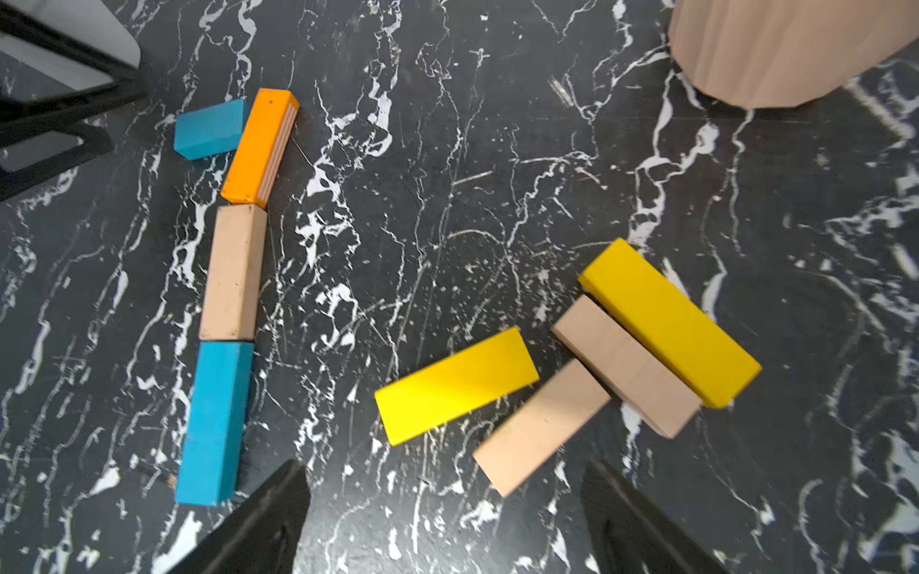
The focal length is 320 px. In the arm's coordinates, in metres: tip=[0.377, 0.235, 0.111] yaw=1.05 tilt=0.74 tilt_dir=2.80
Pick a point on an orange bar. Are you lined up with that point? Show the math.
Orange bar: pixel (260, 146)
Where the gripper would land, going straight down: (474, 428)
Error right in the picture ≈ -0.156 m
Error up in the picture ≈ 0.180 m
Picture right, in the arm's axes = (cos(yaw), sin(yaw)) = (cos(1.05), sin(1.05)) = (0.498, 0.867)
Picture up, in the arm's axes = (-sin(yaw), cos(yaw)) = (-0.867, 0.498)
Move = error right × picture right + error up × picture up = -0.156 × (0.498, 0.867) + 0.180 × (-0.867, 0.498) = (-0.234, -0.046) m
New position = tip + move = (0.377, 0.235) + (-0.234, -0.046) = (0.143, 0.189) m
Distance to move = √((-0.234)² + (-0.046)²) = 0.238 m
Lined up (within 0.02 m)? 0.238 ≥ 0.02, so no
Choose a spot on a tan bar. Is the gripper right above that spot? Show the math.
Tan bar: pixel (232, 272)
Where the gripper would land, going straight down: (474, 428)
Error right in the picture ≈ -0.163 m
Error up in the picture ≈ 0.090 m
Picture right, in the arm's axes = (cos(yaw), sin(yaw)) = (cos(1.05), sin(1.05)) = (0.498, 0.867)
Picture up, in the arm's axes = (-sin(yaw), cos(yaw)) = (-0.867, 0.498)
Move = error right × picture right + error up × picture up = -0.163 × (0.498, 0.867) + 0.090 × (-0.867, 0.498) = (-0.159, -0.097) m
New position = tip + move = (0.377, 0.235) + (-0.159, -0.097) = (0.218, 0.138) m
Distance to move = √((-0.159)² + (-0.097)²) = 0.186 m
Lined up (within 0.02 m)? 0.186 ≥ 0.02, so no
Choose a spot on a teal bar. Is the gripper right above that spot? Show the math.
Teal bar: pixel (213, 423)
Where the gripper would land, going straight down: (474, 428)
Error right in the picture ≈ -0.160 m
Error up in the picture ≈ -0.001 m
Picture right, in the arm's axes = (cos(yaw), sin(yaw)) = (cos(1.05), sin(1.05)) = (0.498, 0.867)
Picture up, in the arm's axes = (-sin(yaw), cos(yaw)) = (-0.867, 0.498)
Move = error right × picture right + error up × picture up = -0.160 × (0.498, 0.867) + (-0.001) × (-0.867, 0.498) = (-0.079, -0.139) m
New position = tip + move = (0.377, 0.235) + (-0.079, -0.139) = (0.298, 0.096) m
Distance to move = √((-0.079)² + (-0.139)²) = 0.160 m
Lined up (within 0.02 m)? 0.160 ≥ 0.02, so no
